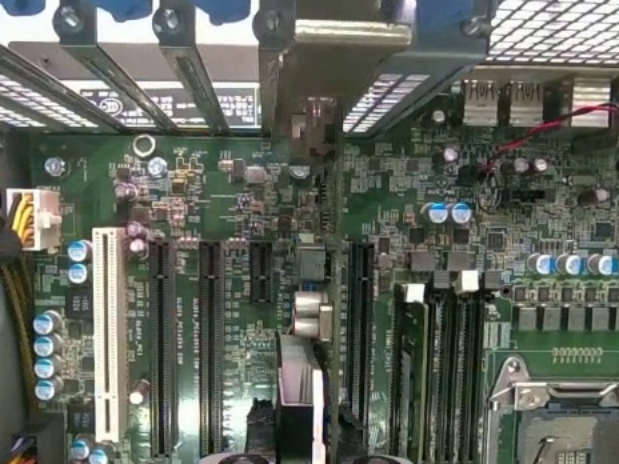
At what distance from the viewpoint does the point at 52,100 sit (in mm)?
154

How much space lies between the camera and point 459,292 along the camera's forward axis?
20.8 centimetres

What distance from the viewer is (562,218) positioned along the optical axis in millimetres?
227

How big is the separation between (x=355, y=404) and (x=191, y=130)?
13.1 centimetres

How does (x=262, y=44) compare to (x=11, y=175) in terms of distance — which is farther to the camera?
(x=11, y=175)

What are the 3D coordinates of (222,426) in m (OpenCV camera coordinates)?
(-0.037, 0.082, 0.216)

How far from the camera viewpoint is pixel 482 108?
207 millimetres

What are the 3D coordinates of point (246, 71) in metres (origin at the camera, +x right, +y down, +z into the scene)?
(-0.016, -0.039, 0.130)

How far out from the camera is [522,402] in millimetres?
221

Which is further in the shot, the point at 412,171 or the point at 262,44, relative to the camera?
the point at 412,171

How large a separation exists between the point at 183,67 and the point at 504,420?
7.64 inches

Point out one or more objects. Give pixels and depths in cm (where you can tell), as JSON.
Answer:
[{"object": "green motherboard", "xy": [250, 188], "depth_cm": 21.7}, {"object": "gpu", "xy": [302, 374]}]

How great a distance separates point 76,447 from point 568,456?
0.210 meters

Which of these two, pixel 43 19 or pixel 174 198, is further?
pixel 174 198

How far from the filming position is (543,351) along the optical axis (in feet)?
0.746

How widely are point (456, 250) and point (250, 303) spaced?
0.293 ft

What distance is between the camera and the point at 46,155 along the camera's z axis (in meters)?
0.209

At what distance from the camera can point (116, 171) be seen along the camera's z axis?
0.695ft
